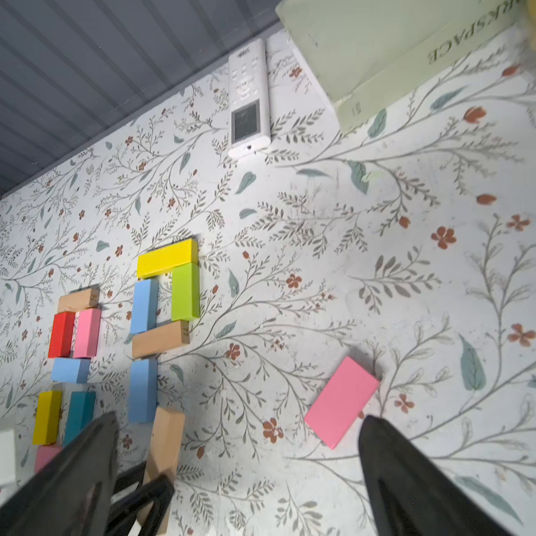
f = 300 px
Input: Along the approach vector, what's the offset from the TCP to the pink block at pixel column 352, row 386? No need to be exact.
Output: 11 cm
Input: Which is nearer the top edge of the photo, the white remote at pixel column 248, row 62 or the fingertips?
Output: the white remote at pixel column 248, row 62
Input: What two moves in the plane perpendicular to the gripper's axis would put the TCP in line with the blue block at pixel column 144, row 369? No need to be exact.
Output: left 11 cm, then down 16 cm
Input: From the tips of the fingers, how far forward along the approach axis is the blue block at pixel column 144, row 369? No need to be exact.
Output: 19 cm
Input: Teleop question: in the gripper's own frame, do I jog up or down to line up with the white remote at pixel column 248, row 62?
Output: up
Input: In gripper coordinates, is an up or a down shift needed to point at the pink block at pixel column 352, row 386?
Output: down
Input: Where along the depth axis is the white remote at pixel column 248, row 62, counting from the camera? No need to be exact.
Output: 40 cm
